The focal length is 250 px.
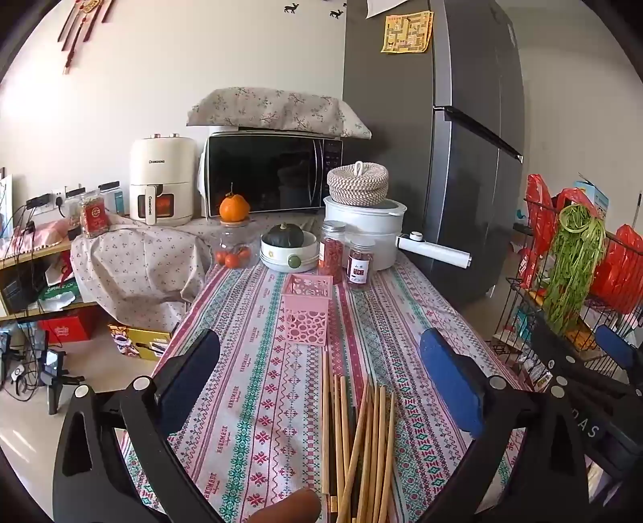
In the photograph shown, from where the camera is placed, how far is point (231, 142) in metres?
0.628

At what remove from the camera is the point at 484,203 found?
828 mm

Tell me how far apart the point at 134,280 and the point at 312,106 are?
0.787 metres

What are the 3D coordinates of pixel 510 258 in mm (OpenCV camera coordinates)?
(1799, -41, 1850)

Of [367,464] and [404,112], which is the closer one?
[367,464]

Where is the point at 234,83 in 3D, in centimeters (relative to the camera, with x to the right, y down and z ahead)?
(-37.3, -76.6, 80.8)

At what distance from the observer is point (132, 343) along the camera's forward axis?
2.052ft

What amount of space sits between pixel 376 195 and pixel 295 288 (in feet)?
1.110

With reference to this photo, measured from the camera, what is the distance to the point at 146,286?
0.636 m

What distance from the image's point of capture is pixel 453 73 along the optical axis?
519 mm

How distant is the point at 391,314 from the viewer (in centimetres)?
50.7

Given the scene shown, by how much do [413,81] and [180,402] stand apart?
972 millimetres

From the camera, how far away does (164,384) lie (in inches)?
2.53

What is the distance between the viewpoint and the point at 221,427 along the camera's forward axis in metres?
0.241

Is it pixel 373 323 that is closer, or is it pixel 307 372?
pixel 307 372

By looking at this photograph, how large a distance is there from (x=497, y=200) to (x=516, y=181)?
0.304 metres

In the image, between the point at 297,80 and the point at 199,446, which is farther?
the point at 297,80

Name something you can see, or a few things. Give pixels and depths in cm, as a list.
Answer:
- squash (285, 235): 64.4 cm
- fridge (462, 141): 63.8 cm
- patterned tablecloth (257, 382): 32.3 cm
- white pot (366, 229): 61.4 cm
- pink perforated holder (308, 308): 38.0 cm
